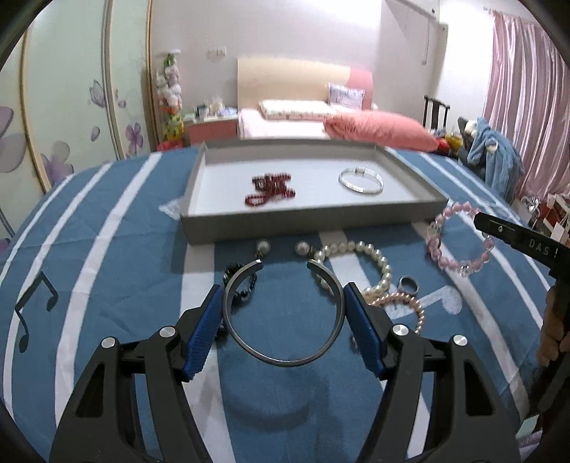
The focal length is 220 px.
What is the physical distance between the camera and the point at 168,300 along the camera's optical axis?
14.9 centimetres

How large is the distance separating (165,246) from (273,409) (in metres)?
0.17

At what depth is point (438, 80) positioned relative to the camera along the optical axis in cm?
188.8

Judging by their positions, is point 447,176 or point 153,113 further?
point 153,113

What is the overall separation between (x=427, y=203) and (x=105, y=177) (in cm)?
51.8

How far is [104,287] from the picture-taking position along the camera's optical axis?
0.14 meters

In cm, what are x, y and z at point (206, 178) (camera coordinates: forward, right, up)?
(28.9, -10.8, 7.3)

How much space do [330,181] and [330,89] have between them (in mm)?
2094

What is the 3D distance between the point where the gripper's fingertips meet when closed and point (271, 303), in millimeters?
34

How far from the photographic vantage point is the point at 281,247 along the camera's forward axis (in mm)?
200

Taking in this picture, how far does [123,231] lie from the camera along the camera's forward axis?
20.2cm

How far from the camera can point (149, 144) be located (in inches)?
65.97

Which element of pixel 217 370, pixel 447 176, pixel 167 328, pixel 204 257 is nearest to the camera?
pixel 167 328

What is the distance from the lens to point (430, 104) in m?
1.87

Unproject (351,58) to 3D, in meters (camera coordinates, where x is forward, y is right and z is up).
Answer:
(1.748, 0.720, 1.858)

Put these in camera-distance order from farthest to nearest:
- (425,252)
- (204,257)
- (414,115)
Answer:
1. (414,115)
2. (425,252)
3. (204,257)

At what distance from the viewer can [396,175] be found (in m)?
0.33

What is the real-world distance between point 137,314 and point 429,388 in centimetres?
22.7

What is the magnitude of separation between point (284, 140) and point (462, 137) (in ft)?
7.00

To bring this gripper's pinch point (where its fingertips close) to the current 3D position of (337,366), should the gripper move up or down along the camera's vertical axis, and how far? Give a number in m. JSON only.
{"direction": "down", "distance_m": 0.054}

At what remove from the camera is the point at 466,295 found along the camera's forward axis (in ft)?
0.53

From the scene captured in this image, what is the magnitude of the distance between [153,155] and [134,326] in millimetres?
360

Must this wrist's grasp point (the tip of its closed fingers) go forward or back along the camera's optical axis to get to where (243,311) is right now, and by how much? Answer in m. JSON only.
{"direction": "forward", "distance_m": 0.020}

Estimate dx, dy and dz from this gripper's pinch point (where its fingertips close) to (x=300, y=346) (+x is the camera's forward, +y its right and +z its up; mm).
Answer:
(3, 11, -42)

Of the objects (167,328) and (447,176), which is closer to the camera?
(167,328)

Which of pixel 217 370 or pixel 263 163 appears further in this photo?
pixel 263 163

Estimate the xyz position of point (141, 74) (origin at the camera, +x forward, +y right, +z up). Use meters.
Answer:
(1.239, -1.248, 1.371)
